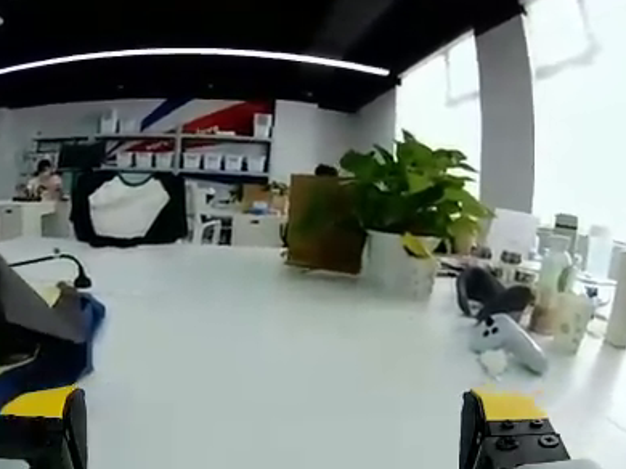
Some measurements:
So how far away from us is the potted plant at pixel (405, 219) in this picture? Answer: The camera is separated from the potted plant at pixel (405, 219) by 71.1 cm.
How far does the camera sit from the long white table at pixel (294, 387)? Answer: The z-distance from the camera to the long white table at pixel (294, 387) is 32.4 cm.
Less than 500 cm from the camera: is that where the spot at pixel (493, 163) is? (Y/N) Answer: Y
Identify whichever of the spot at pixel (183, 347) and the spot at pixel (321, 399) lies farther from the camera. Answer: Given the spot at pixel (183, 347) and the spot at pixel (321, 399), the farther one from the lens is the spot at pixel (183, 347).
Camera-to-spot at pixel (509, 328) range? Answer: From where the picture was taken, the spot at pixel (509, 328) is about 40.2 cm away.
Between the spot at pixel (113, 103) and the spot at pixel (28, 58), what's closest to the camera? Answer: Looking at the spot at pixel (113, 103) and the spot at pixel (28, 58), the camera sits closer to the spot at pixel (28, 58).
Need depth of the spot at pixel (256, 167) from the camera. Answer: The depth at the spot at pixel (256, 167) is 512.4 cm.
